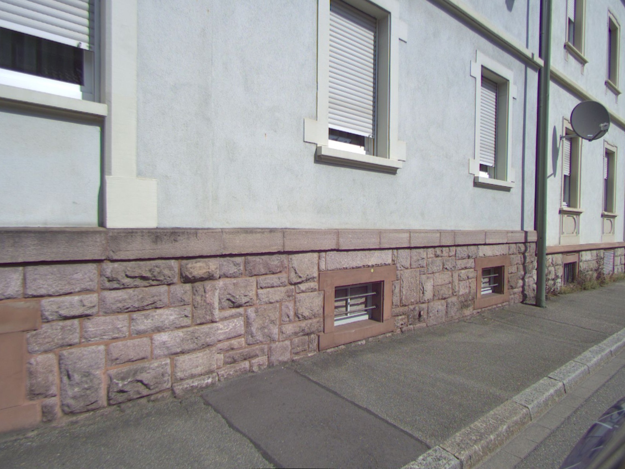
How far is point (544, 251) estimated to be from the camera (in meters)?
7.94

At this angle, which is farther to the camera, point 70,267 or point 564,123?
point 564,123

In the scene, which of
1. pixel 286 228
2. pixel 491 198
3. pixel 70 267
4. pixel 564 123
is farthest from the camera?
pixel 564 123

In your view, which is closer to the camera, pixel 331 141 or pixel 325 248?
pixel 325 248

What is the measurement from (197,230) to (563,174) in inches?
397

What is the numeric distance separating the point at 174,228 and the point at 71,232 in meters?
0.70

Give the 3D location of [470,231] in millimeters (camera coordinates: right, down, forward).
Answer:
(2388, -40, 5989)

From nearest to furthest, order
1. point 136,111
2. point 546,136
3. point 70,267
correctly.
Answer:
point 70,267 < point 136,111 < point 546,136

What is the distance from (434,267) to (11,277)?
4.72 meters

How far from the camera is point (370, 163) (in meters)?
4.52

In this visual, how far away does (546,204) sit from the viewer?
7309 mm

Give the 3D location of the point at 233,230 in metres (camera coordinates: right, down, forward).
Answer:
(-0.68, -0.03, 3.31)

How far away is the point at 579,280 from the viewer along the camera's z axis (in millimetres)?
9538

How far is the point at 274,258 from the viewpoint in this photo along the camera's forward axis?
362 centimetres

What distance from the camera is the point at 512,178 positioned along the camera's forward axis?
23.3 ft

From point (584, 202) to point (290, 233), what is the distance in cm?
915

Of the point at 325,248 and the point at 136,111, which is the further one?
the point at 325,248

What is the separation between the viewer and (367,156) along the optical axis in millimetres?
4434

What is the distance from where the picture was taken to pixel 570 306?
7294 mm

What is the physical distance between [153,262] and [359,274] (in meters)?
2.36

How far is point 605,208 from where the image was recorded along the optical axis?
11.1 metres

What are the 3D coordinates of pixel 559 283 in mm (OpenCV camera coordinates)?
(5345, 1013, 8645)

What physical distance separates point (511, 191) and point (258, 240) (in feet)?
17.9
